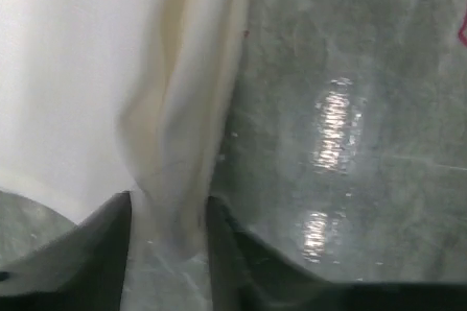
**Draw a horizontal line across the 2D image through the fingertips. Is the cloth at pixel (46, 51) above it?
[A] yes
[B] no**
[A]

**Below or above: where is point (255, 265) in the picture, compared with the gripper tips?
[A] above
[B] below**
[B]

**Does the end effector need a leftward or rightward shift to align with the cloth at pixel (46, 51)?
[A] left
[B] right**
[A]

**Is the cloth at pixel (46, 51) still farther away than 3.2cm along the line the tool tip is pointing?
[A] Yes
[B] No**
[A]

